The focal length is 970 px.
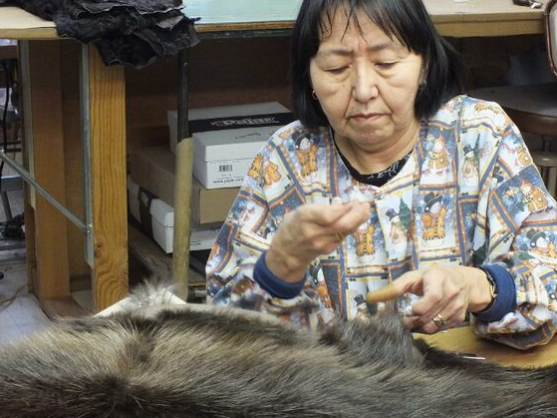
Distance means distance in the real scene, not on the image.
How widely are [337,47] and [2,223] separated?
3.13 m

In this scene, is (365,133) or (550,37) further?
(550,37)

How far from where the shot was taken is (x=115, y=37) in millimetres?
2505

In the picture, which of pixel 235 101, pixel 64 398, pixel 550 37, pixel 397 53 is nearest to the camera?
pixel 64 398

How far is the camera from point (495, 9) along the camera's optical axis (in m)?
3.14

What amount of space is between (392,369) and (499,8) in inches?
94.3

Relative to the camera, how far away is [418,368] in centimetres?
104

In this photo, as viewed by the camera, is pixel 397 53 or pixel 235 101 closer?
pixel 397 53

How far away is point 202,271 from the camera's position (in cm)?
311

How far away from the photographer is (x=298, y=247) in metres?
1.28

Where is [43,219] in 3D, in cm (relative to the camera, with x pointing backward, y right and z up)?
(-339, -81, -4)

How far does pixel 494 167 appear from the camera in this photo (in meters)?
1.50

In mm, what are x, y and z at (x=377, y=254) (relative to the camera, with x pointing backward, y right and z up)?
(-1579, 161, -75)

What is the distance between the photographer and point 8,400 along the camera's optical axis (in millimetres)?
861

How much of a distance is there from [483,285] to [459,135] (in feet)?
1.14

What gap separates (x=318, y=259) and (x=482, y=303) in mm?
359

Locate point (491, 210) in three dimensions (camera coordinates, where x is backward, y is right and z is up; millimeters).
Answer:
(-1487, 329, -3)

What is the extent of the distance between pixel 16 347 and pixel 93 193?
69.6 inches

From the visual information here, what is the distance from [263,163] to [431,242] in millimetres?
306

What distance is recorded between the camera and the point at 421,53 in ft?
4.97

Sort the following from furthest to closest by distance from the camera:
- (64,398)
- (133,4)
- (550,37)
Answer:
(550,37) → (133,4) → (64,398)

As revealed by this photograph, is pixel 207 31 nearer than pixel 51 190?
Yes

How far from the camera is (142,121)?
350 cm
